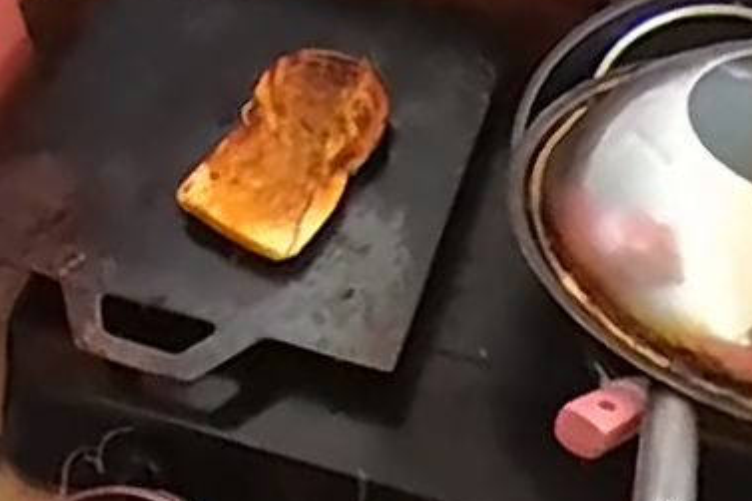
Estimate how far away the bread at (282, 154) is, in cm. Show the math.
Endpoints: (363, 57), (227, 240)
Physical size ≈ 14.5 cm
Size in pixels = sqrt((363 - 227)^2 + (240 - 57)^2) = 228 px
Focal length ≈ 1180 px
Depth = focal length * physical size / size in pixels = 1180 * 14.5 / 228 = 75.0 cm
